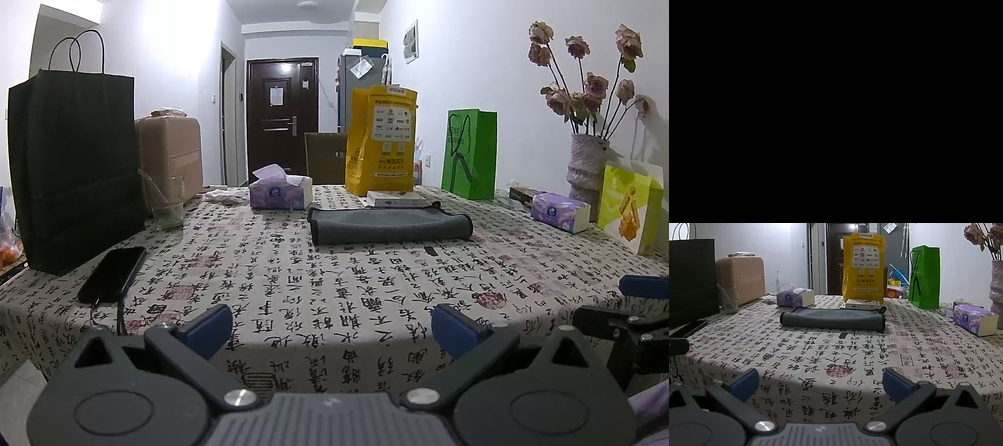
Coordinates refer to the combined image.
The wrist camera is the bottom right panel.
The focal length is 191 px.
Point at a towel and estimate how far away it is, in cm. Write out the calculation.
Location: (833, 317)
Edges: (780, 315), (885, 319)
Apparent size = √((885 - 780)² + (319 - 315)²) = 105 px
Real size ≈ 28.7 cm
Distance from the camera = focal length · real size / apparent size = 191 · 28.7 / 105 = 52.2 cm
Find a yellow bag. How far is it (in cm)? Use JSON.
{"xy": [863, 267], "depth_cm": 75.4}
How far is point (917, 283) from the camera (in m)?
0.742
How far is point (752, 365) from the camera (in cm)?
32.5
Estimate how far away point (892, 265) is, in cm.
289.5
